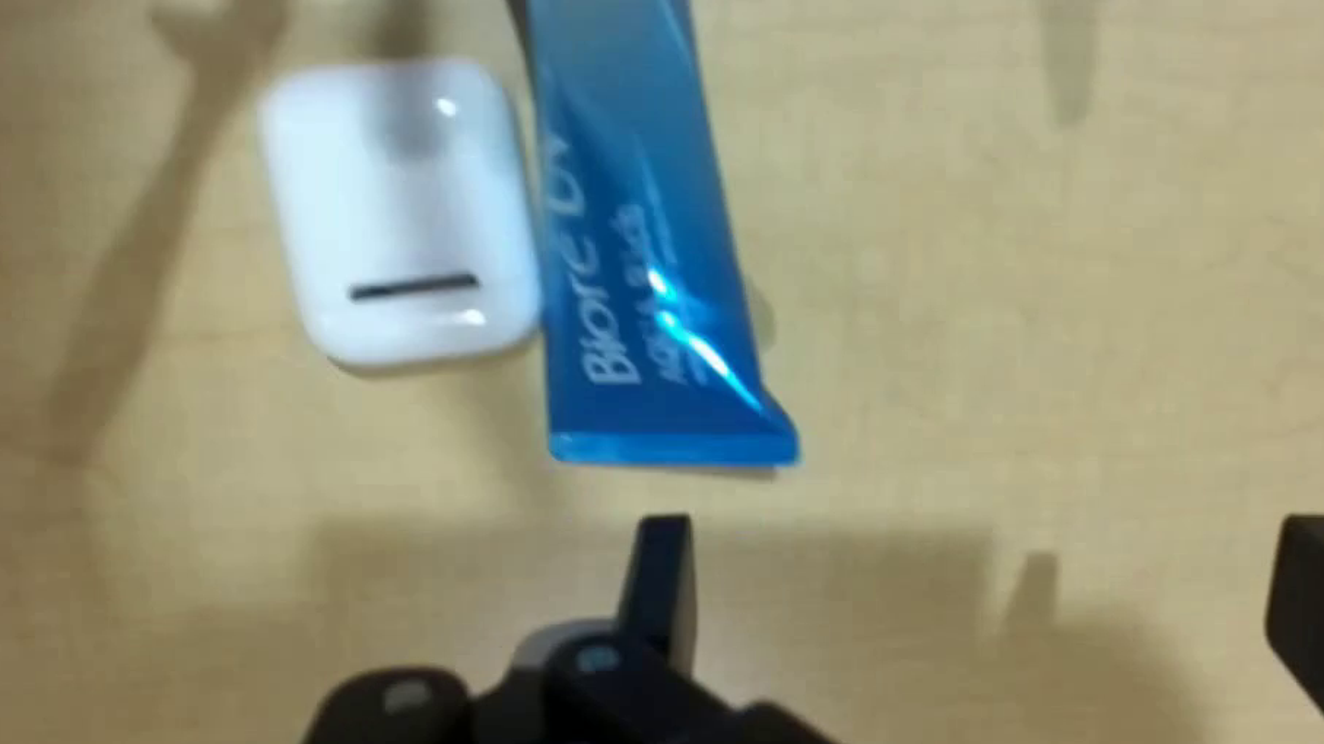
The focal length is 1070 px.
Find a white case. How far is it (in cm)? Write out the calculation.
Pixel: (396, 218)
Opposite edges: (376, 62), (426, 362)
Span in pixels = √((426 − 376)² + (362 − 62)²) = 304 px
Physical span ≈ 5.3 cm
Distance from the camera = focal length × physical span ÷ span in pixels = 1070 × 5.3 ÷ 304 = 18.7 cm
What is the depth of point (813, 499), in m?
0.244
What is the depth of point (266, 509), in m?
0.219
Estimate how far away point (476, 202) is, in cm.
19.3
